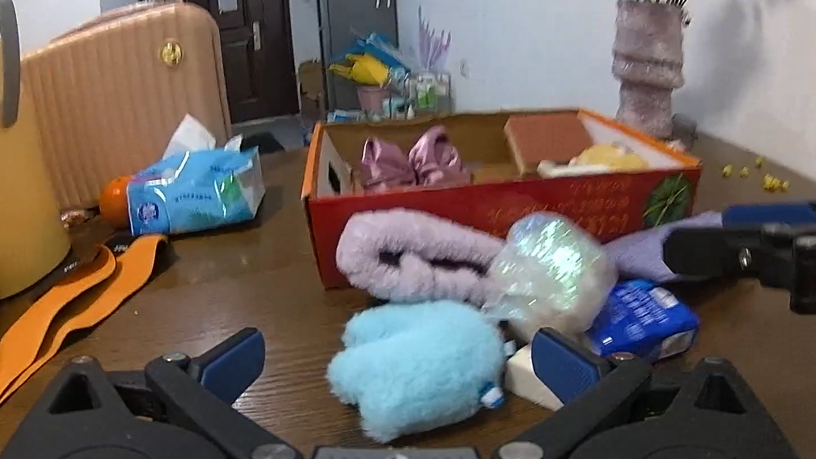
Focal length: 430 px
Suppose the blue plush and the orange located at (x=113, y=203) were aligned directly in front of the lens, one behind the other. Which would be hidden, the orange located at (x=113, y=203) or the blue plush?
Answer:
the orange
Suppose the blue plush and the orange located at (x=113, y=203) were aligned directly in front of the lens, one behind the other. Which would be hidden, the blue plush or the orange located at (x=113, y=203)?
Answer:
the orange
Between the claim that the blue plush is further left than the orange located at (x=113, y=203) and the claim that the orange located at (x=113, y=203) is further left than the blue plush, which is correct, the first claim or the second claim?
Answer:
the second claim
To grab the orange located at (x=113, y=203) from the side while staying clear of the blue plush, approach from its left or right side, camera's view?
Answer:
left
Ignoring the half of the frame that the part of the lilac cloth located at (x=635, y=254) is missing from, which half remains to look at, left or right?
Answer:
right
